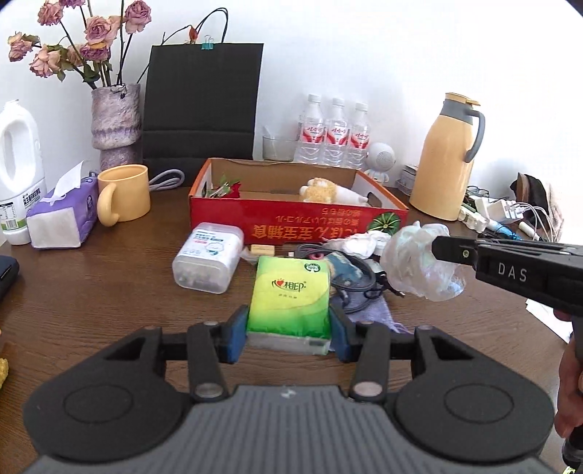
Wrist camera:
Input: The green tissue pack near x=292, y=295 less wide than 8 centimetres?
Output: yep
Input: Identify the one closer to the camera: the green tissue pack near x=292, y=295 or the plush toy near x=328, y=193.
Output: green tissue pack
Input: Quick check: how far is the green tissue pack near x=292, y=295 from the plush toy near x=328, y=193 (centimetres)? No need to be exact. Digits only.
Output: 36
